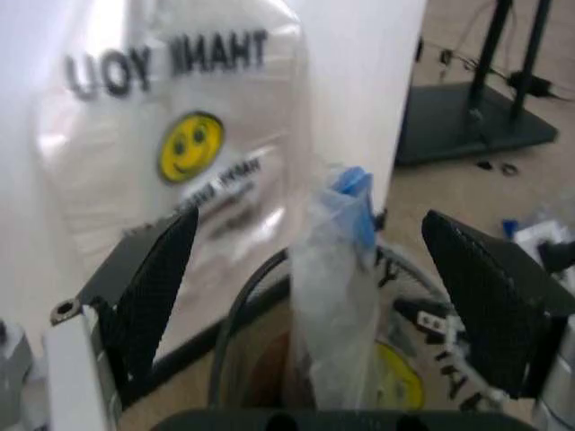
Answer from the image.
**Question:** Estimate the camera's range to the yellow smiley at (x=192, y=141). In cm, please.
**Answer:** Approximately 38.7 cm.

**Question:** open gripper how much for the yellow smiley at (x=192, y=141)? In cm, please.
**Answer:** About 7.2 cm, judging by the image.

